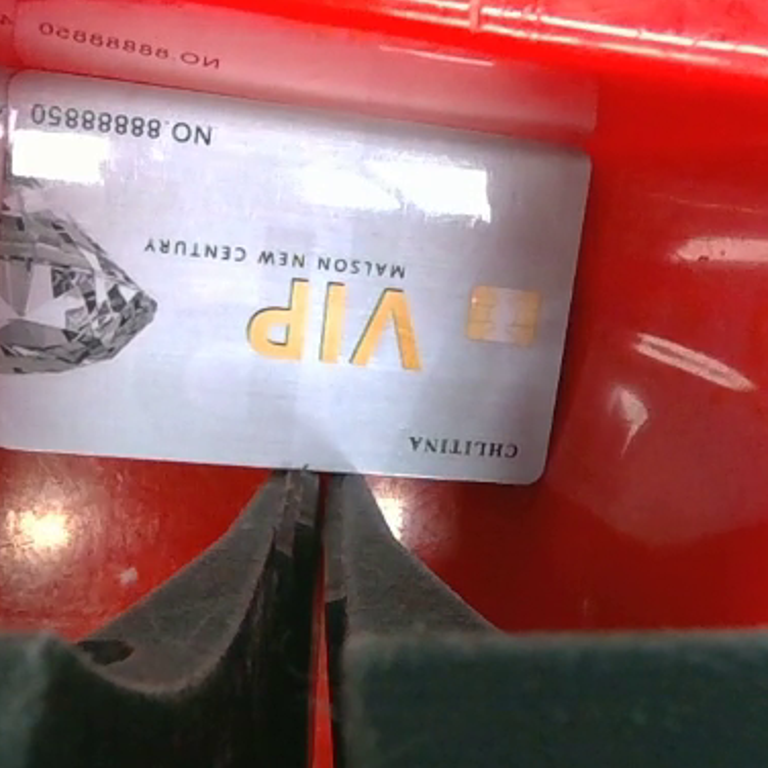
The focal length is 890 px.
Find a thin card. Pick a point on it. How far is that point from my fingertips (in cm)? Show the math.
Where the fingertips would meet: at (323, 485), depth ≈ 14.9 cm
Thin card: at (286, 291), depth ≈ 13.5 cm
Forward = object depth − fingertip depth = 13.5 − 14.9 = -1.4 cm
Right of the fingertips ≈ -0.5 cm
Down from the fingertips ≈ -3.1 cm
Total distance = √(forward² + right² + down²) = √((-1.4)² + (-0.5)² + (-3.1)²) = 3.4 cm
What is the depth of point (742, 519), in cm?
10.2
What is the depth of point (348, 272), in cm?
13.6
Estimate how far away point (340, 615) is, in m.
0.084
